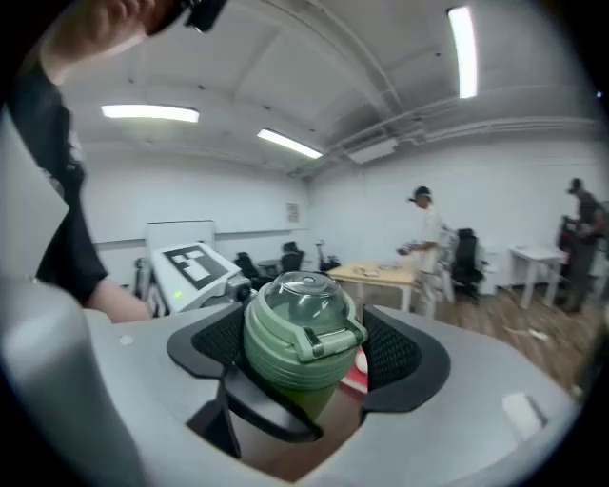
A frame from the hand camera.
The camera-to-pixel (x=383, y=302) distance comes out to 225 cm.
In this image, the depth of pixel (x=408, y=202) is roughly 253 cm.
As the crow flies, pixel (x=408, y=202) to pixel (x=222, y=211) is 391 cm.
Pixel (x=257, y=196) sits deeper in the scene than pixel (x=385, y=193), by 52 cm.
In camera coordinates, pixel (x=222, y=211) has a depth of 281 cm.
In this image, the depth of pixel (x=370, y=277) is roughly 149 cm.
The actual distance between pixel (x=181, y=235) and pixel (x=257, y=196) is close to 191 cm.
